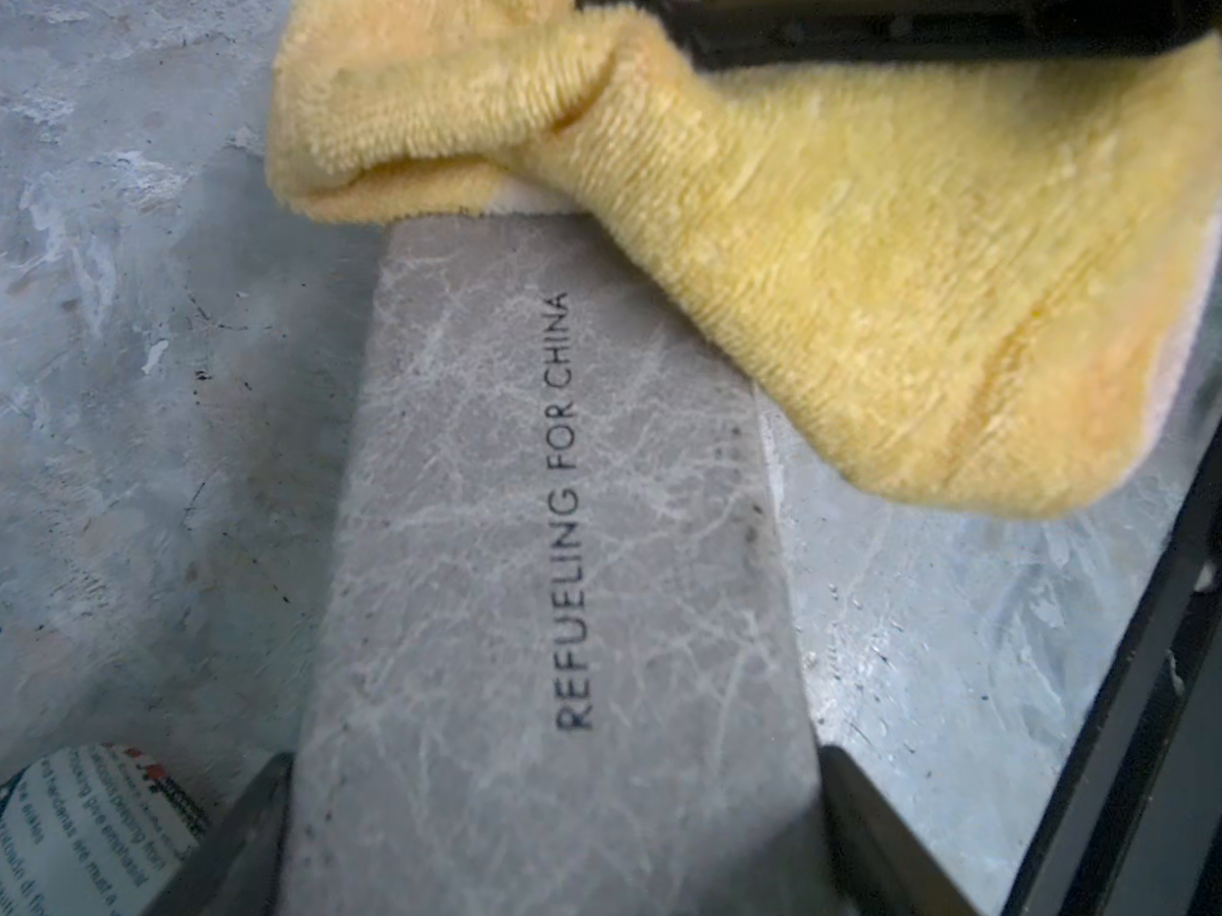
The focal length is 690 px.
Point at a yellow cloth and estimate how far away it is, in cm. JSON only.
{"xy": [931, 243], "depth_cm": 10.2}
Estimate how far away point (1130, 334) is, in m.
0.104
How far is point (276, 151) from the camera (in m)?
0.129
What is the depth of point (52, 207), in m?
0.233
